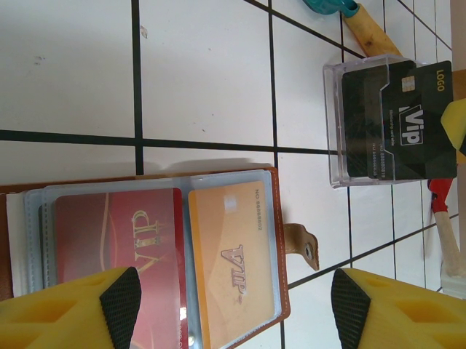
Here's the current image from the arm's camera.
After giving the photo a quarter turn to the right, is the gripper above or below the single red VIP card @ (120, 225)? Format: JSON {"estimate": "below"}
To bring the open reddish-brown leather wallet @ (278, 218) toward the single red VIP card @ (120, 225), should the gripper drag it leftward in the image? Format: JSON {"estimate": "yes"}
